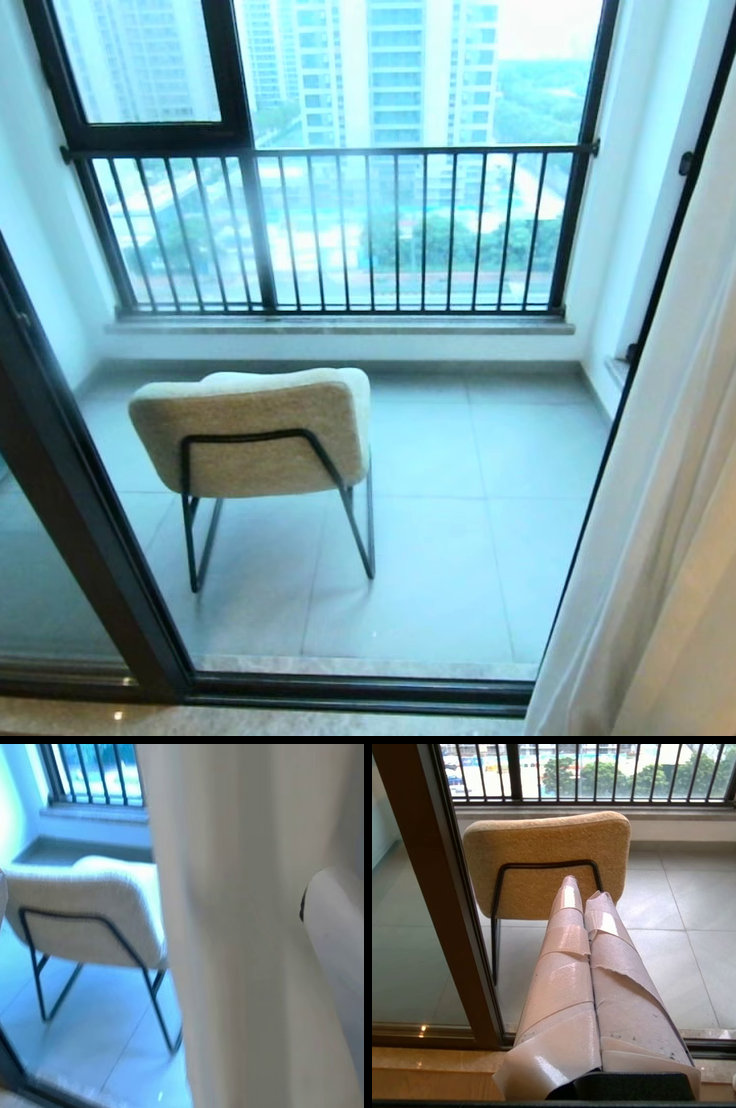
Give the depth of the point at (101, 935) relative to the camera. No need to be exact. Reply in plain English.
The camera is 138 cm from the point at (101, 935).
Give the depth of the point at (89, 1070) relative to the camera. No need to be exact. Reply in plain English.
The camera is 173 cm from the point at (89, 1070).
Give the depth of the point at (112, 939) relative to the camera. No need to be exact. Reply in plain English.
The camera is 139 cm from the point at (112, 939).
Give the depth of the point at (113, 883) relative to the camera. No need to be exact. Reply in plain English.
The camera is 120 cm from the point at (113, 883).
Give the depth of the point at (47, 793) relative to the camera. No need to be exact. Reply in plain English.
The camera is 273 cm from the point at (47, 793).
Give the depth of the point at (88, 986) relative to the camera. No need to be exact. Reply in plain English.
The camera is 205 cm from the point at (88, 986).
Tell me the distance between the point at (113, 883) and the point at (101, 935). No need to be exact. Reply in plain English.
Roughly 25 cm.
